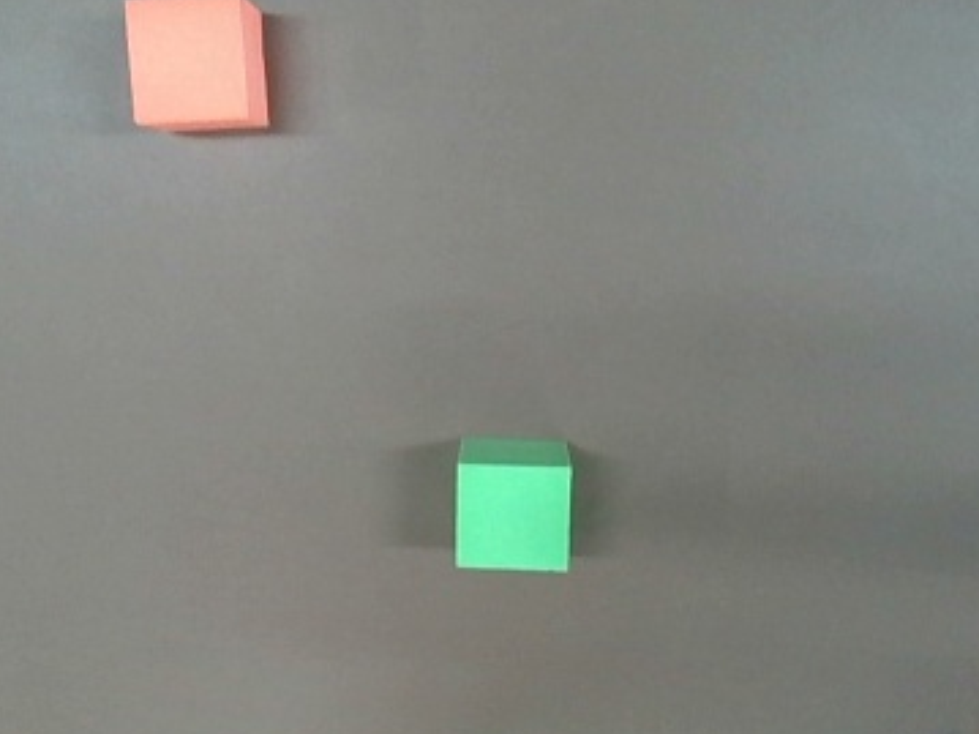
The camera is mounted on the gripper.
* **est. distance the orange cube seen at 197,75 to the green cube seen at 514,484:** 270 millimeters.
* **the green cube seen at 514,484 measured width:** 61 millimeters.
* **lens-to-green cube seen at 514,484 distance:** 575 millimeters.
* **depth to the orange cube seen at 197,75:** 538 millimeters.
